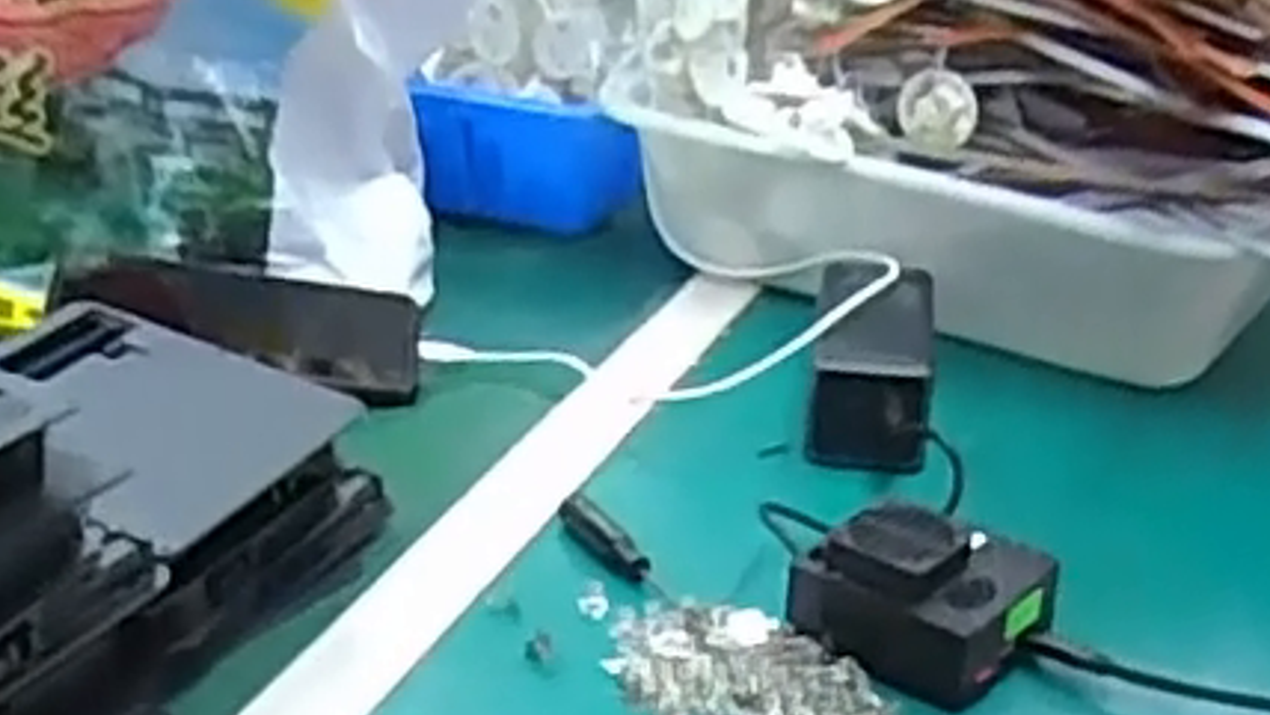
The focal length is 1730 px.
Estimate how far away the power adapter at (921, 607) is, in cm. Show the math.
Endpoints: (796, 557), (1021, 652)
Physical size ≈ 8.9 cm
Size in the image = √((1021 − 796)² + (652 − 557)²) = 244 px
Depth = focal length × physical size ÷ size in the image = 1730 × 8.9 ÷ 244 = 63.1 cm
